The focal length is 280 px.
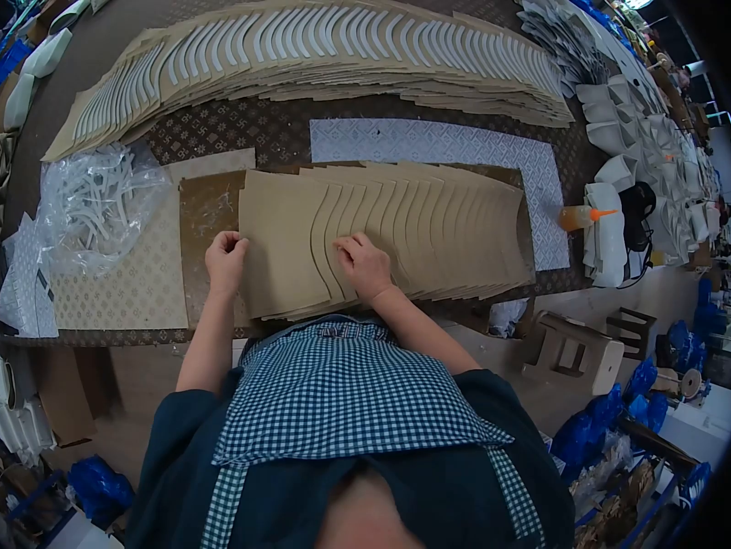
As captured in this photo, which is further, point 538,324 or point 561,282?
point 538,324

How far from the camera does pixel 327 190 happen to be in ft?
1.702

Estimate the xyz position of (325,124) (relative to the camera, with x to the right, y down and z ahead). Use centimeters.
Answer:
(-7.9, -32.2, 53.4)

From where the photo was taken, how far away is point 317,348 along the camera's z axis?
1.186ft

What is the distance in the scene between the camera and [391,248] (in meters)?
0.548

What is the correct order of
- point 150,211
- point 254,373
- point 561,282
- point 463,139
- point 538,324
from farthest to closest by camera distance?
point 538,324, point 561,282, point 463,139, point 150,211, point 254,373

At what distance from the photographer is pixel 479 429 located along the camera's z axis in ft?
0.670

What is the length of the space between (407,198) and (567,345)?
1792 millimetres

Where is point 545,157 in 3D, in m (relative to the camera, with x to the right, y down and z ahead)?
(0.531, -0.332, 0.638)

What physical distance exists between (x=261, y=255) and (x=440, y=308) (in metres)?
1.068

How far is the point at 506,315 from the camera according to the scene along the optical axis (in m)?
1.114

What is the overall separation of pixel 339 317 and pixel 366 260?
0.358ft

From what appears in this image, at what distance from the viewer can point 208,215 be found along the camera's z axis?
1.622 ft

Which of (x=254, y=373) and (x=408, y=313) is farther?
(x=408, y=313)

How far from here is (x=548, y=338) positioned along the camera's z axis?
1370mm

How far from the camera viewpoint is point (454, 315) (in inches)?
51.54

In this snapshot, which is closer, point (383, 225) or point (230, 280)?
point (230, 280)

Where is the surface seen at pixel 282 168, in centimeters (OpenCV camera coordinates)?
(-16.6, -21.8, 52.7)

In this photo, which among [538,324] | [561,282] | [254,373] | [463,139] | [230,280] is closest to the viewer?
[254,373]

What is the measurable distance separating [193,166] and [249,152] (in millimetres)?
133

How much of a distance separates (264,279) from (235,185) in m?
0.203

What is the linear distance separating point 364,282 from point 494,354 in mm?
1341

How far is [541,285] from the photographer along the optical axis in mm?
645
